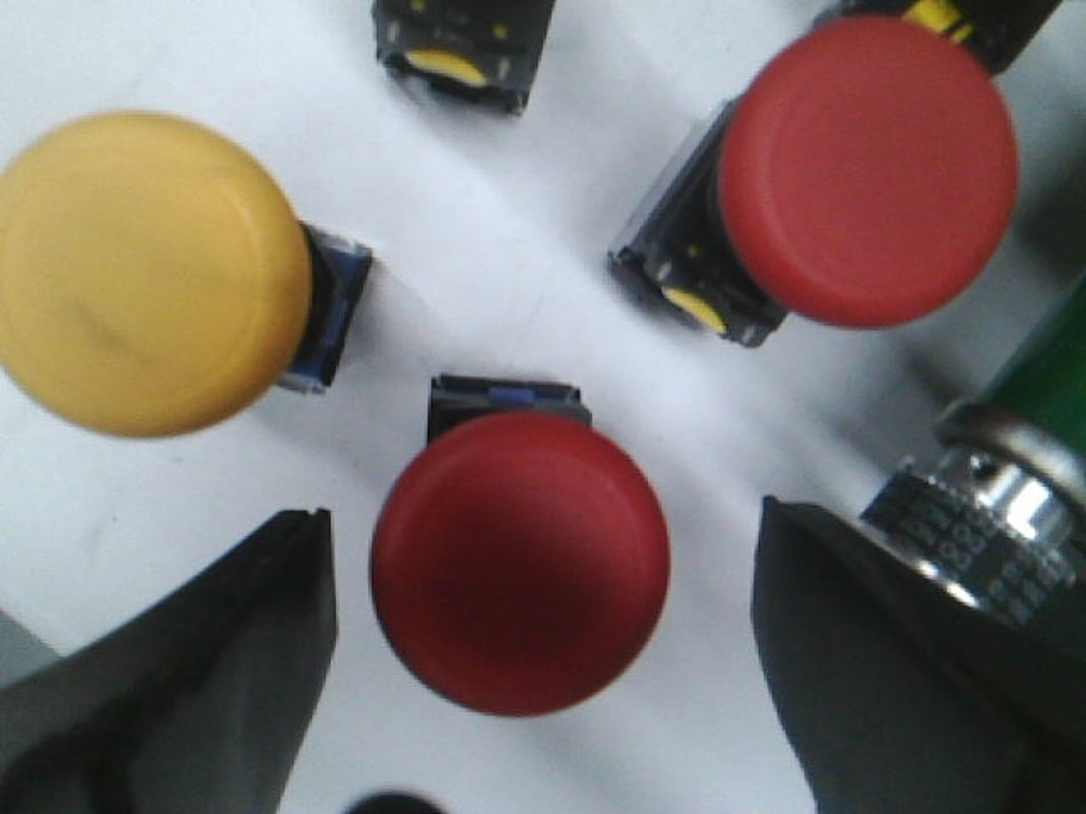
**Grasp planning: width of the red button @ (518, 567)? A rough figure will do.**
37 millimetres

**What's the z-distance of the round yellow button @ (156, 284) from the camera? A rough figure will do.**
97 millimetres

